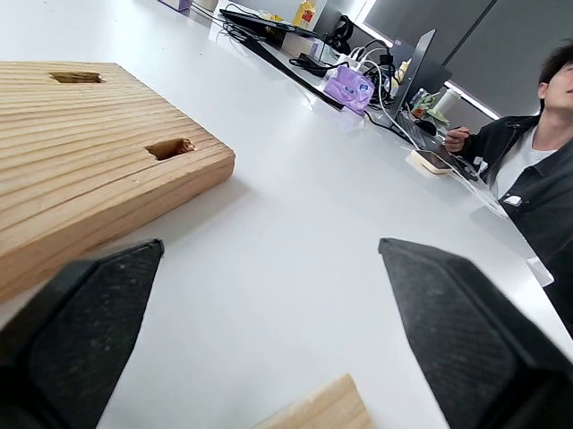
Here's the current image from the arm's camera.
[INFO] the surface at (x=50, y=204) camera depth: 112mm
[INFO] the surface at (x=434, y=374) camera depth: 69mm
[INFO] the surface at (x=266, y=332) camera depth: 140mm
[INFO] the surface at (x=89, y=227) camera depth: 120mm
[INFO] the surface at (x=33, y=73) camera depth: 163mm
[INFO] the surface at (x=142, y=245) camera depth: 87mm
